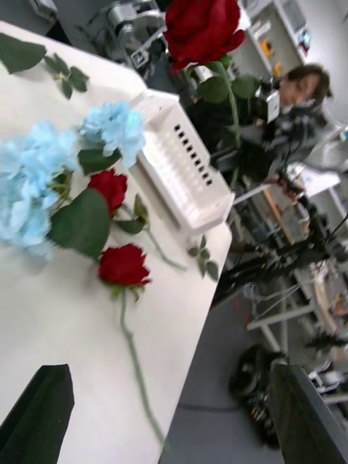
### If a tool must reach the leaf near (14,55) from the side facing the big red rose near (127,264), is that right or left, from the camera's view?
Right

### To tow the big red rose near (127,264) farther from the leaf, which way should the robot drag it, right or left?
Right

